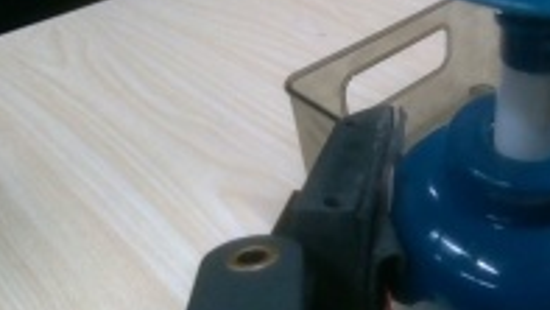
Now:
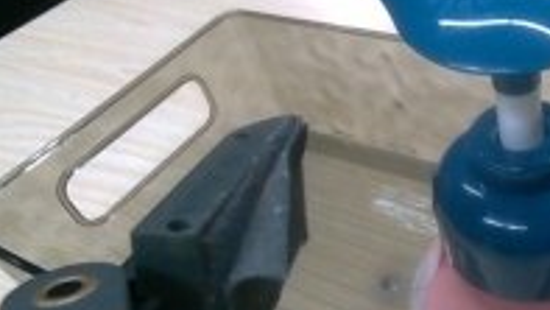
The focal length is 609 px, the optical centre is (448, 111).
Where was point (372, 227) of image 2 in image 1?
out of view
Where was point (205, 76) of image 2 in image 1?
[452, 29]
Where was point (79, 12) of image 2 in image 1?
out of view
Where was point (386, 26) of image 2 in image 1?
out of view
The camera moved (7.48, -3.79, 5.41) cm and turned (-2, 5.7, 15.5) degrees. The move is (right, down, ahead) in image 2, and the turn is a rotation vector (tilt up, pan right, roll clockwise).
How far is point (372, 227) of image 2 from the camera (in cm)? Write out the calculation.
In image 1: out of view, so can't triangulate
Depth by eye: about 28.8 cm
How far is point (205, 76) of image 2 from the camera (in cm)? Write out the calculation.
In image 1: (452, 29)
Lens distortion: small
With the camera's turn undone = (452, 29) rotated by (2, -5.7, -15.5) degrees = (367, 17)
Disparity in x = 367 - 205 = 162 px
Pixels from centre = 367 - 448 = -81 px
Depth = (focal length * move right - pixels from centre * move ahead) / disparity = (609 * 7.48 - (-81) * 5.41) / 162 = (4555.32 - (-438.21)) / 162 = 4993.53 / 162 = 30.8 cm
